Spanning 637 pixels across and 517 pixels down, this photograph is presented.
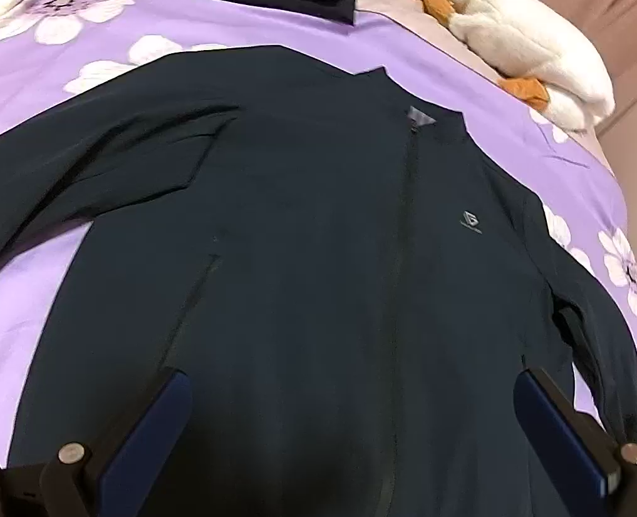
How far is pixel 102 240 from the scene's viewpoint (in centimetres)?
25.9

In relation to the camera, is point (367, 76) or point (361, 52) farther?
point (361, 52)

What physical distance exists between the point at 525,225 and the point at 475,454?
354mm

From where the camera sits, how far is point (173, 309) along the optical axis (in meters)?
0.26

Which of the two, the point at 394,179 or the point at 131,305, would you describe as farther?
the point at 394,179

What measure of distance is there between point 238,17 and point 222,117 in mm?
297

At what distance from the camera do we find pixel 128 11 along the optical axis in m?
0.43

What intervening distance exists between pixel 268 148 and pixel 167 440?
0.32 metres

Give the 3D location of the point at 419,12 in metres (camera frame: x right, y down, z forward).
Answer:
(0.209, -0.547, 0.705)

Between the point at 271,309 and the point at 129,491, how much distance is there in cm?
22.3

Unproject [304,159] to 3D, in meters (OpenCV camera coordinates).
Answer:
(-0.015, -0.101, 0.388)

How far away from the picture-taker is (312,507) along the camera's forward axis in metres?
0.22

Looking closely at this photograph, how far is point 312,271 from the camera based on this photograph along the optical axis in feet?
1.07

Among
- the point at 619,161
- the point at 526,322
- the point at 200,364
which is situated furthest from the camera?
the point at 619,161

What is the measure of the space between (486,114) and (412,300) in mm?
515

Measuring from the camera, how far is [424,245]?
0.40 m

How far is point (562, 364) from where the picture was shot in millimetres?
388

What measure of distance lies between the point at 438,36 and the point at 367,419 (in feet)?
2.39

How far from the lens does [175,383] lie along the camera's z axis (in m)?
0.10

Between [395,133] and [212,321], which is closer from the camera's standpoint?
[212,321]

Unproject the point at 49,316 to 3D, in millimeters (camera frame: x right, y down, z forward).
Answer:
(-188, 39, 216)

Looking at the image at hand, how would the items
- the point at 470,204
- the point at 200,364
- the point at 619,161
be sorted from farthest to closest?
the point at 619,161 → the point at 470,204 → the point at 200,364

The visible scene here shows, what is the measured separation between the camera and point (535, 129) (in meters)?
0.69
